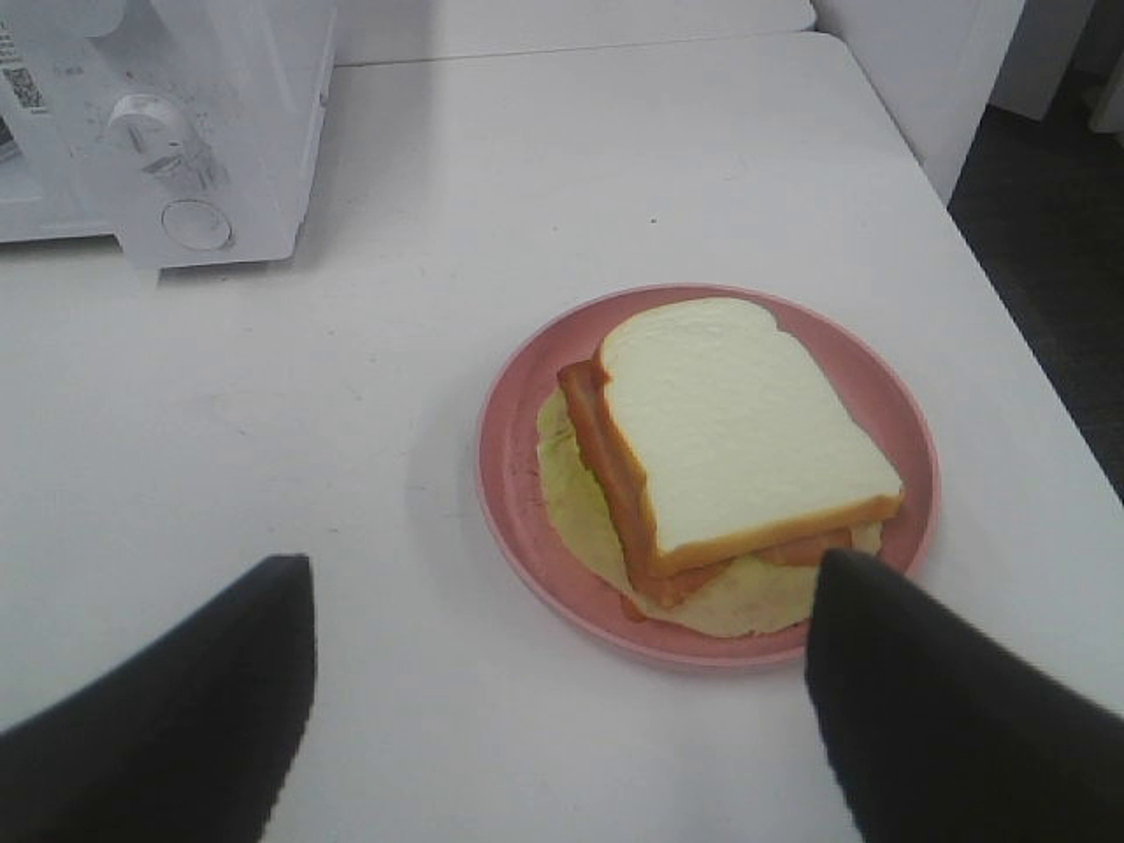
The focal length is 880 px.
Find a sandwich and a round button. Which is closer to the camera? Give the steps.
Sandwich: at (712, 461), depth ≈ 36.9 cm
Round button: at (197, 223), depth ≈ 49.0 cm
Depths: 36.9 < 49.0
Closer to the camera: sandwich
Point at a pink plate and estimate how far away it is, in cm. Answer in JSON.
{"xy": [880, 403], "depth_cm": 42.0}
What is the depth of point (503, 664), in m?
0.36
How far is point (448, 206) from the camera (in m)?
0.57
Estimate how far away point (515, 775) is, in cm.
33.6
